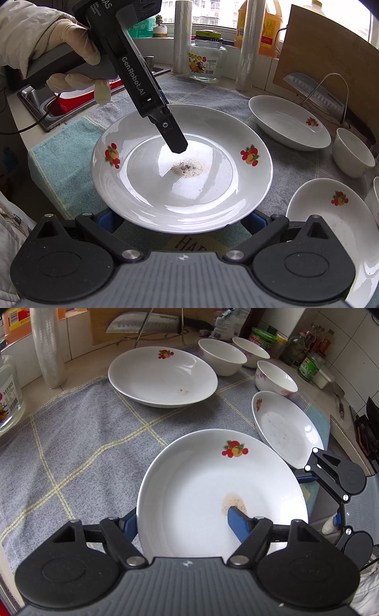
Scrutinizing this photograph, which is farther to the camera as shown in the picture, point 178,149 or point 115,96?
point 115,96

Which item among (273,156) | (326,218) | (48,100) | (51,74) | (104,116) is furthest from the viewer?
(48,100)

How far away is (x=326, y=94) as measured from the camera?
28.8 cm

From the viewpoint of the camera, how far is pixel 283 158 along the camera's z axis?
0.798ft

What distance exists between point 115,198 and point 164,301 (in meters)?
0.095

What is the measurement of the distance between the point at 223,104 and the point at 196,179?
0.224 m

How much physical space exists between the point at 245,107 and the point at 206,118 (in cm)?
19.0

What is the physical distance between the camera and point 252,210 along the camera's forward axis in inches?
4.24

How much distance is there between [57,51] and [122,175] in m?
0.161

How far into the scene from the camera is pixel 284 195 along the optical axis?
0.637 feet

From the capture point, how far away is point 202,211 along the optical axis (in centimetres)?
13.9

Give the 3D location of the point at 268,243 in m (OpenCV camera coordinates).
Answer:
(0.037, 0.036, 0.065)

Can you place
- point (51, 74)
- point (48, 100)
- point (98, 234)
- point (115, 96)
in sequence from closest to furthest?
point (98, 234) → point (51, 74) → point (115, 96) → point (48, 100)

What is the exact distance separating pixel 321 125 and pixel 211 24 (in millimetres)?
562

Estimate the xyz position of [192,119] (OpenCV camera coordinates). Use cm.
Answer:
(1.1, -5.2, 21.1)

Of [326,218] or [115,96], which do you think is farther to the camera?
[115,96]

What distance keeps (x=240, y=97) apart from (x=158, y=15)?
1.698 ft

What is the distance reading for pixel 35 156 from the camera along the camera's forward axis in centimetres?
22.0

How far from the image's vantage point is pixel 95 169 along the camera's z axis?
126mm

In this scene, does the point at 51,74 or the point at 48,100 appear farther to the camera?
the point at 48,100

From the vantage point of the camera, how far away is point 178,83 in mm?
427

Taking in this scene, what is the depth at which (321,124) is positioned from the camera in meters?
0.286

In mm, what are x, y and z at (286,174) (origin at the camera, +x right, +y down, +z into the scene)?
(146, 17, 220)
